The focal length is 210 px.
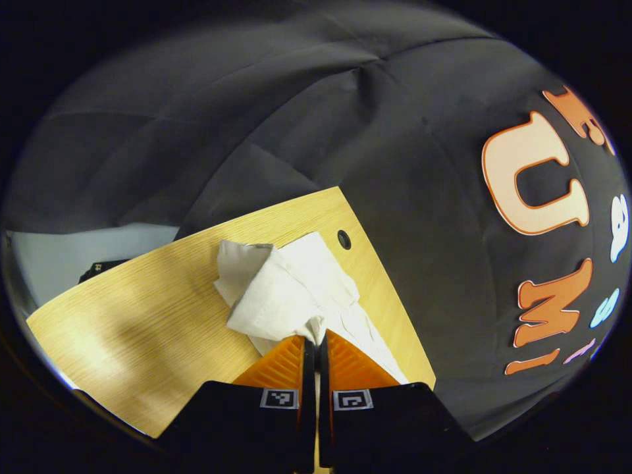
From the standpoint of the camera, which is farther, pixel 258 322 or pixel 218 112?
pixel 218 112

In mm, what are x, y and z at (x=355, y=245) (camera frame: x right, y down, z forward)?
(108, 25, 570)

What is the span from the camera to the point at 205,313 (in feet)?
0.719

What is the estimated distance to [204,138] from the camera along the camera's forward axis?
1.410 feet

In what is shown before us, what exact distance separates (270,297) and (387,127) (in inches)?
20.36

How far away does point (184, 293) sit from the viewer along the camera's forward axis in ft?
0.687

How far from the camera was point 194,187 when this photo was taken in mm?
639

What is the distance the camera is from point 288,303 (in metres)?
0.134

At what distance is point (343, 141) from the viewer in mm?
514

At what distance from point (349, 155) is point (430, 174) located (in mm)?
228

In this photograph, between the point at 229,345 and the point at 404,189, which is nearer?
the point at 229,345

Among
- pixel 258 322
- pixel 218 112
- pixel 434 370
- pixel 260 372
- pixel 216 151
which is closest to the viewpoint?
pixel 260 372

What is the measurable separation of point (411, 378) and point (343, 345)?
2.415 feet

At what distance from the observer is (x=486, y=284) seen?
456 millimetres

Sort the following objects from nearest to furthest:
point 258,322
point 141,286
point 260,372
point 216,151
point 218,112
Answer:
point 260,372 → point 258,322 → point 141,286 → point 218,112 → point 216,151

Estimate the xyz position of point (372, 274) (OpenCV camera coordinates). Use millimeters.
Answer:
(163, 120, 578)

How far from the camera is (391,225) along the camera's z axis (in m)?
0.583

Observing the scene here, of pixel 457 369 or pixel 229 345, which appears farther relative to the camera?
pixel 457 369

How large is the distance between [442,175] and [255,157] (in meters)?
0.506

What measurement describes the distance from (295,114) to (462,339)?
3.285 ft

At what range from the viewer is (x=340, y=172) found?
58.9cm

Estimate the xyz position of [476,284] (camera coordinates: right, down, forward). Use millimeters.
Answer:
(474, 154, 477)

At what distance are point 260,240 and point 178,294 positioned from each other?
0.555 ft
